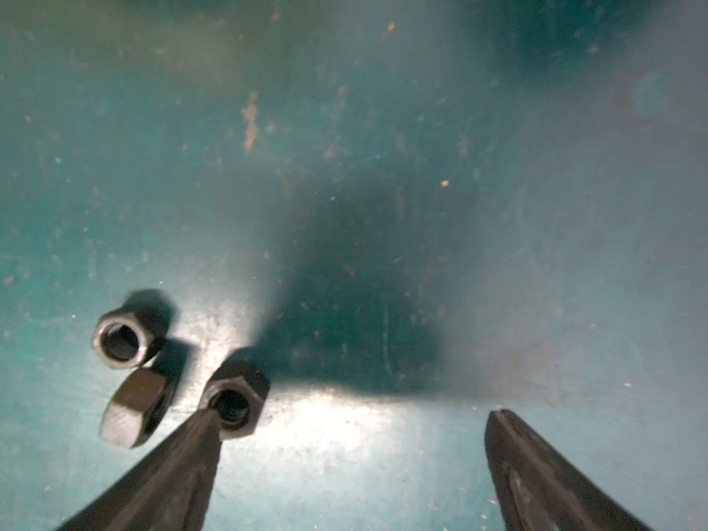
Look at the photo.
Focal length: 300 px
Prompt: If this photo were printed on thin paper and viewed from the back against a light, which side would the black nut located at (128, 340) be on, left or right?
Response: right

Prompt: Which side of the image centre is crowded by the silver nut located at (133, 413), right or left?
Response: left

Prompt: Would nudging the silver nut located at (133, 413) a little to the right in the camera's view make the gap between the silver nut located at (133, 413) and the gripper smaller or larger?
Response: smaller

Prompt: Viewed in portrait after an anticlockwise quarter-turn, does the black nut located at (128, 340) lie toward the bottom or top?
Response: bottom

